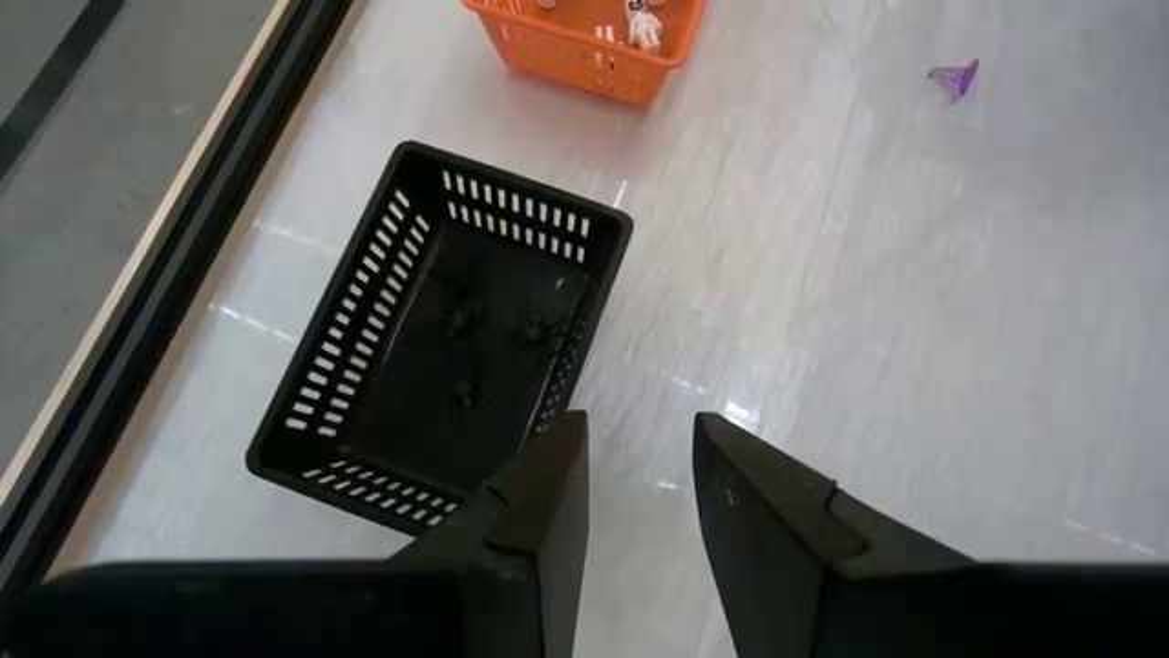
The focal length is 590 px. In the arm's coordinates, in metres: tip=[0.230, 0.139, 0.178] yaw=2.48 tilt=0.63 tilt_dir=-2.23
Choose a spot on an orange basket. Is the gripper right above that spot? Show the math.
Orange basket: at (561, 44)
Where the gripper would land: (612, 479)
Error right in the picture ≈ -0.026 m
Error up in the picture ≈ 0.206 m
Picture right, in the arm's axes = (cos(yaw), sin(yaw)) = (cos(2.48), sin(2.48)) = (-0.789, 0.614)
Picture up, in the arm's axes = (-sin(yaw), cos(yaw)) = (-0.614, -0.789)
Move = error right × picture right + error up × picture up = -0.026 × (-0.789, 0.614) + 0.206 × (-0.614, -0.789) = (-0.106, -0.178) m
Target = tip + move = (0.230, 0.139) + (-0.106, -0.178) = (0.124, -0.039) m
Length of the move = √((-0.106)² + (-0.178)²) = 0.207 m
Lined up (within 0.02 m)? 0.207 ≥ 0.02, so no
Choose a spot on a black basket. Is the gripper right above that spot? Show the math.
Black basket: at (431, 375)
Where the gripper would land: (612, 479)
Error right in the picture ≈ -0.089 m
Error up in the picture ≈ 0.050 m
Picture right, in the arm's axes = (cos(yaw), sin(yaw)) = (cos(2.48), sin(2.48)) = (-0.789, 0.614)
Picture up, in the arm's axes = (-sin(yaw), cos(yaw)) = (-0.614, -0.789)
Move = error right × picture right + error up × picture up = -0.089 × (-0.789, 0.614) + 0.050 × (-0.614, -0.789) = (0.040, -0.094) m
Target = tip + move = (0.230, 0.139) + (0.040, -0.094) = (0.270, 0.045) m
Length of the move = √(0.040² + (-0.094)²) = 0.102 m
Lined up (within 0.02 m)? 0.102 ≥ 0.02, so no
